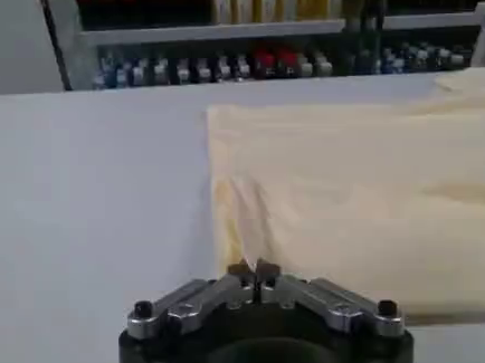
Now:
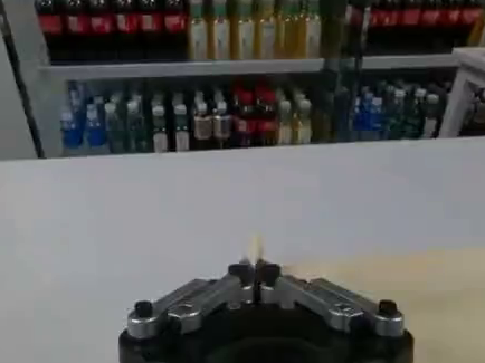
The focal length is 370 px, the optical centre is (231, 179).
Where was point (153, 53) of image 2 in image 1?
[179, 17]
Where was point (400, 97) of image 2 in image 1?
[423, 58]
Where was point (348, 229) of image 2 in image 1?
[355, 134]
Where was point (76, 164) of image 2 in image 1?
[117, 94]
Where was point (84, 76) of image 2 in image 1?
[115, 41]
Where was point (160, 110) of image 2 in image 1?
[185, 73]
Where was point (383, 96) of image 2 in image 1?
[406, 58]
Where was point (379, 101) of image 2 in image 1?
[401, 62]
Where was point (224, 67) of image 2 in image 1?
[247, 30]
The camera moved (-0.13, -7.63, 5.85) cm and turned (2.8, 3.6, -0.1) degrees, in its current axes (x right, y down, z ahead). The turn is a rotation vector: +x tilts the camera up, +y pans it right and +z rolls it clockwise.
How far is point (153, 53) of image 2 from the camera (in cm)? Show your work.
In image 1: (179, 17)
Lens distortion: small
With the camera's turn undone = (179, 17) rotated by (-2.8, -3.6, 0.1) degrees = (157, 36)
Parallax in y = 36 - 53 = -17 px
Pixels from centre = 36 - 179 = -143 px
Depth = (focal length * move down - pixels from centre * move ahead) / parallax = (370 * (-7.63) - (-143) * 5.85) / (-17) = (-2823.1 - (-836.55)) / (-17) = -1986.55 / (-17) = 116.9 cm
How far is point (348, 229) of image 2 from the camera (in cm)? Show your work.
In image 1: (355, 134)
Lens distortion: small
With the camera's turn undone = (355, 134) rotated by (-2.8, -3.6, 0.1) degrees = (329, 153)
Parallax in y = 153 - 229 = -76 px
Pixels from centre = 153 - 179 = -26 px
Depth = (focal length * move down - pixels from centre * move ahead) / parallax = (370 * (-7.63) - (-26) * 5.85) / (-76) = (-2823.1 - (-152.1)) / (-76) = -2671 / (-76) = 35.1 cm
